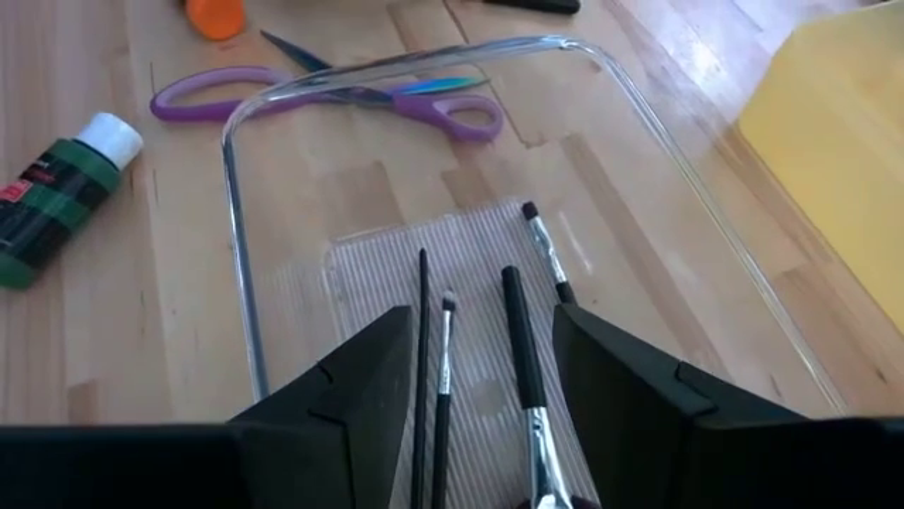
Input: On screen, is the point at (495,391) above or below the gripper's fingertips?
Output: In the camera image, the point at (495,391) is below the gripper's fingertips.
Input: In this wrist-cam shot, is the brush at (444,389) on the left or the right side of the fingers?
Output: Hmm, left.
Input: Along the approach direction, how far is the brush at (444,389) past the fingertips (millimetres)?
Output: 88 mm forward.
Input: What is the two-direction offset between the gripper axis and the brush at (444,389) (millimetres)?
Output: Go 14 mm to the left and 83 mm down.
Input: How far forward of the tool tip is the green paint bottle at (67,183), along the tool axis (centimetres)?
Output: Approximately 13.1 cm.
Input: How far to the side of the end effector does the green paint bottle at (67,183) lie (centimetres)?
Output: Something like 20.3 cm to the left.
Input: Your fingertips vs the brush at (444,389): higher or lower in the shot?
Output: In the shot, the fingertips appear higher than the brush at (444,389).
